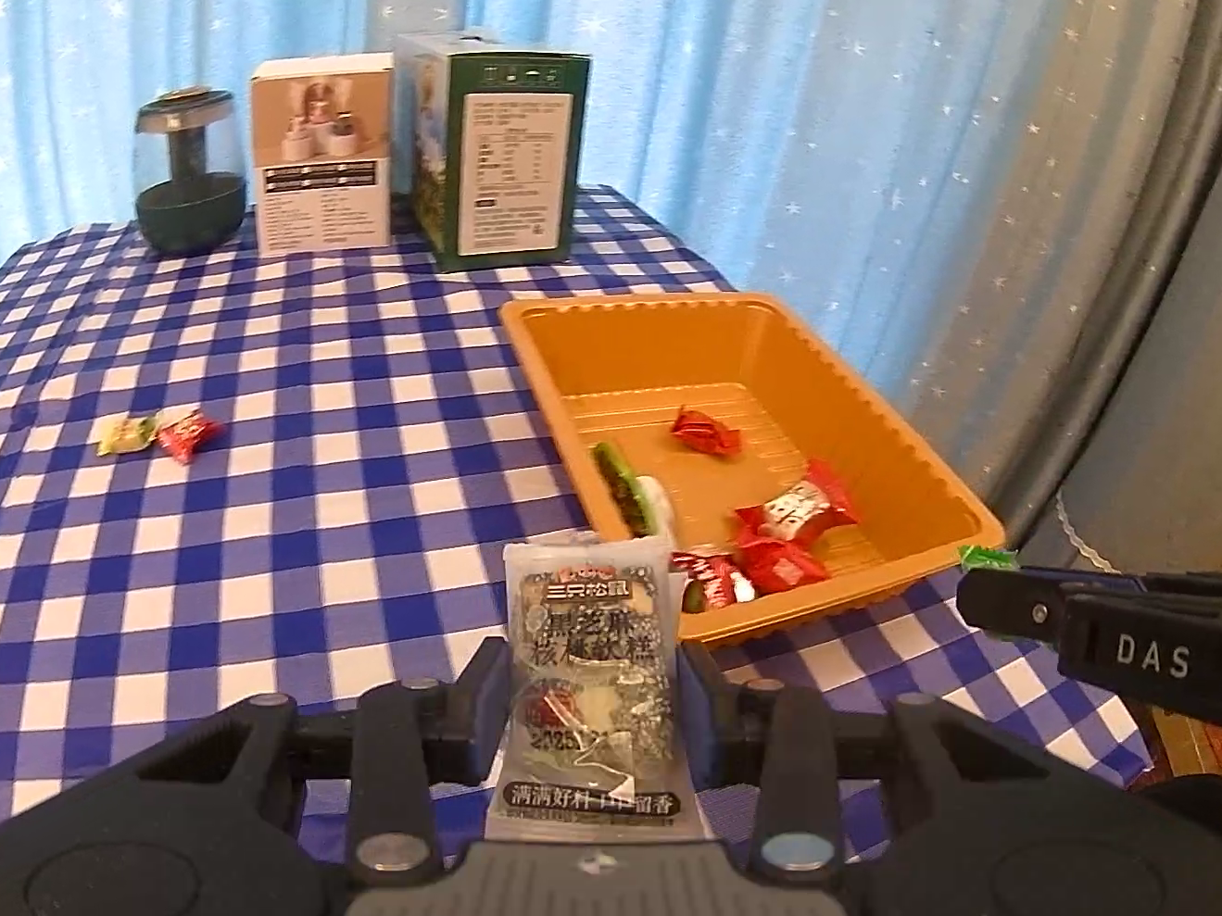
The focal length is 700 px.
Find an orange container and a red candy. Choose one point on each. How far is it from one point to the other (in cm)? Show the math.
Orange container: pixel (611, 366), depth ≈ 48.4 cm
Red candy: pixel (694, 429), depth ≈ 44.9 cm
Difference across the image ≈ 7.1 cm
Depth difference = 48.4 - 44.9 = 3.5 cm
Straight-line distance = sqrt(difference across the image^2 + depth difference^2) = sqrt(7.1^2 + 3.5^2) = 7.9 cm
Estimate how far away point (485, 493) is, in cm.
40.5
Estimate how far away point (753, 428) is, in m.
0.49
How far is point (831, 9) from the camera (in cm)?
73.6
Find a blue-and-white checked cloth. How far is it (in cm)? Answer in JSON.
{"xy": [66, 604], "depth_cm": 29.2}
